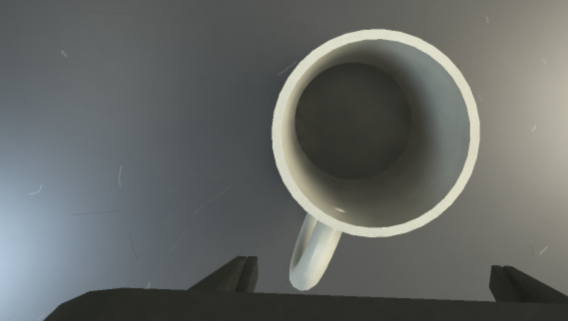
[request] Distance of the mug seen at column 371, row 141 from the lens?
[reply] about 260 millimetres
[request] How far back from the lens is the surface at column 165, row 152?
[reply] about 271 millimetres
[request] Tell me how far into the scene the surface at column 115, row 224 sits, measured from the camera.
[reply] about 277 millimetres
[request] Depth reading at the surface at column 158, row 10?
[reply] about 263 millimetres
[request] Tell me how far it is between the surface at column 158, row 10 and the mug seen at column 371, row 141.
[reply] about 127 millimetres
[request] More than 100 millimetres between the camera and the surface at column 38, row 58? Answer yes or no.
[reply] yes
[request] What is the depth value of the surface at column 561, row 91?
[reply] about 255 millimetres
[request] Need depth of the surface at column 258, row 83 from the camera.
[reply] about 264 millimetres
